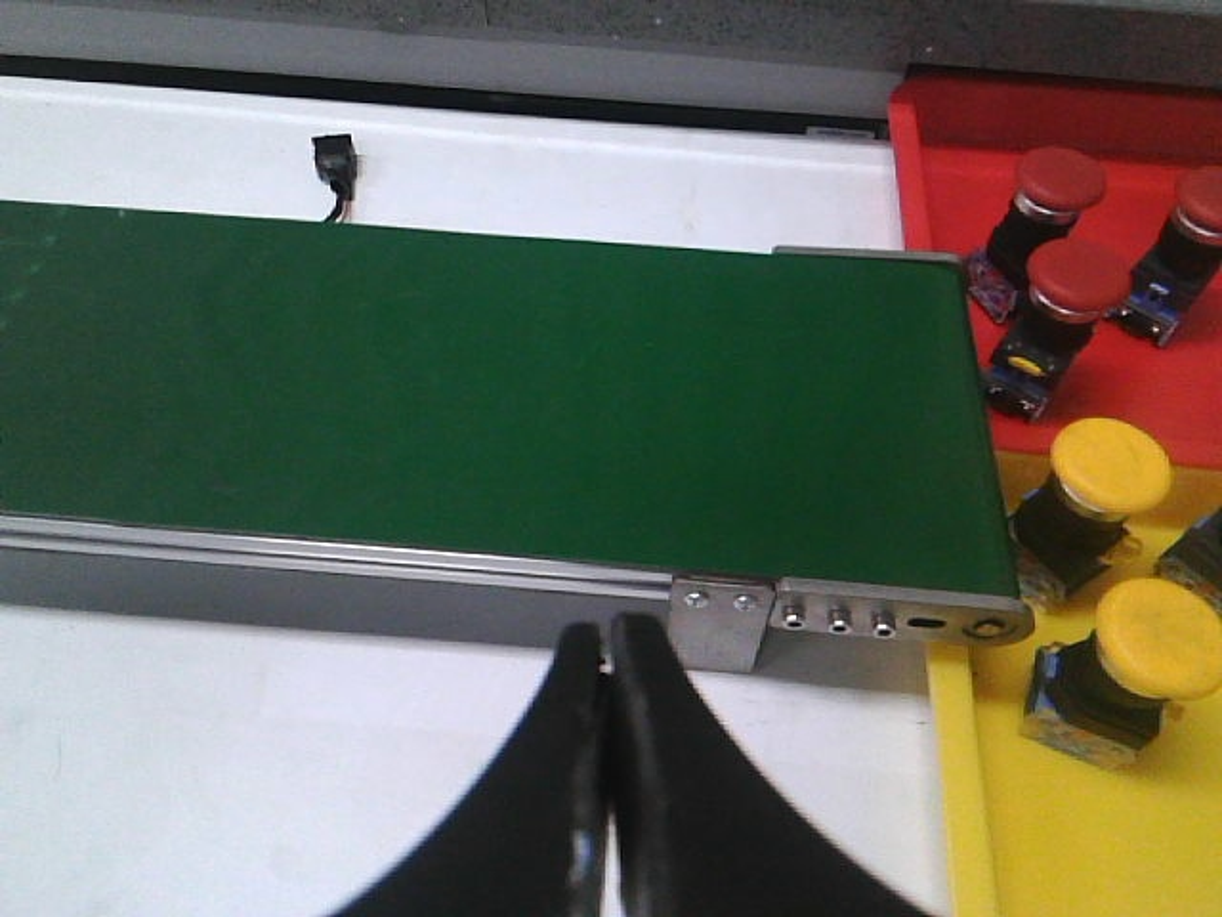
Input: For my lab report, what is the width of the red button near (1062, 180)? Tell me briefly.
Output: roughly 3.6 centimetres
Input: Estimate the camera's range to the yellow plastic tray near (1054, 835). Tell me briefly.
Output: The camera is 31.6 centimetres from the yellow plastic tray near (1054, 835).
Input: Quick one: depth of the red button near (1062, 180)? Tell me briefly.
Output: 40.1 centimetres.
